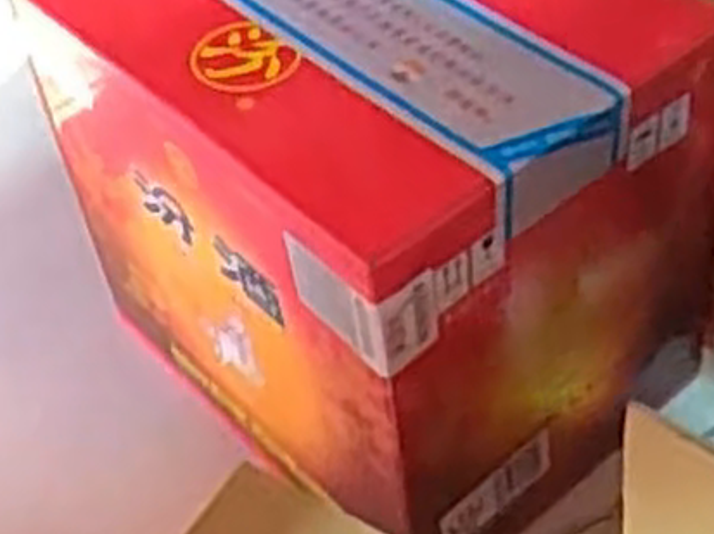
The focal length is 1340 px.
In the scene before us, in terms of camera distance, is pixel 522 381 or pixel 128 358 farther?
pixel 128 358

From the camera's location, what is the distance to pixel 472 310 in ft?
2.092

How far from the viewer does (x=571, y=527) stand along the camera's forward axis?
78.1cm

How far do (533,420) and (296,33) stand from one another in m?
0.248

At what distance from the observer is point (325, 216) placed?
581 millimetres

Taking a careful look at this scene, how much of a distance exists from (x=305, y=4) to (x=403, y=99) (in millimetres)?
101

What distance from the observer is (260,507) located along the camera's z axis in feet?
1.553

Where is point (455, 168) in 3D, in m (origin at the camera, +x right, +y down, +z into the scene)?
(0.044, -0.044, 0.590)

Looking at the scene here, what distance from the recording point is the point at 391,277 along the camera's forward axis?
572 millimetres

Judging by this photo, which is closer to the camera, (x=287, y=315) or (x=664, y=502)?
(x=664, y=502)

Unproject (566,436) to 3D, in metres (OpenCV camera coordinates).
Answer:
(0.121, 0.098, 0.776)

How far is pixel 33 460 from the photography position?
2.694ft

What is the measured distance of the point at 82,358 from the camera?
0.911 m

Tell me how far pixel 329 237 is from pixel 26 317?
1.408 feet

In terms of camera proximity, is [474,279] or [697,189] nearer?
[474,279]

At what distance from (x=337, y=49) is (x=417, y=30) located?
0.137 feet

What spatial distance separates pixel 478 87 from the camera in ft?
2.079

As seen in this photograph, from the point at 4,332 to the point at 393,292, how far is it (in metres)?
0.449

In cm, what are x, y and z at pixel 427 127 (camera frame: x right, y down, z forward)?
(3.3, -6.5, 62.1)

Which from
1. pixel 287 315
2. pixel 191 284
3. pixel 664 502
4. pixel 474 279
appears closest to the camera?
pixel 664 502

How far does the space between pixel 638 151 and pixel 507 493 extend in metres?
0.213

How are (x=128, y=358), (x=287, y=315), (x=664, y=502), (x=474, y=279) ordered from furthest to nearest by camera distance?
(x=128, y=358)
(x=287, y=315)
(x=474, y=279)
(x=664, y=502)

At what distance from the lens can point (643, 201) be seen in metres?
0.690
